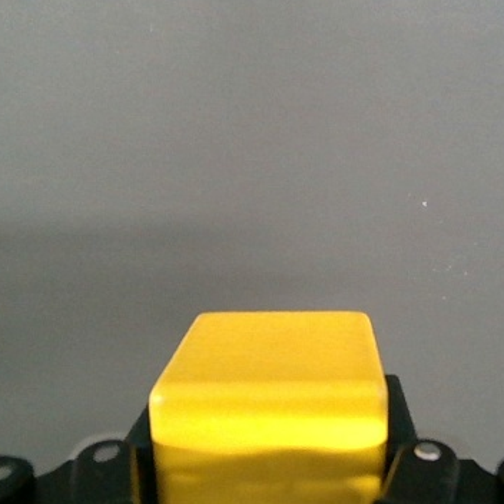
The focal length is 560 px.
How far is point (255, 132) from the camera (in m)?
0.53
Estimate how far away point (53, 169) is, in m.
0.54
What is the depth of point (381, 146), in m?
0.53
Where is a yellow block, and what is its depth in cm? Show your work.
Location: (268, 403)
Edge pixels: (152, 434), (385, 434)
Span in the image = 385 − 152 = 233 px
Actual span ≈ 4.6 cm
Distance = focal length × actual span ÷ span in the image = 560 × 4.6 ÷ 233 = 11.1 cm
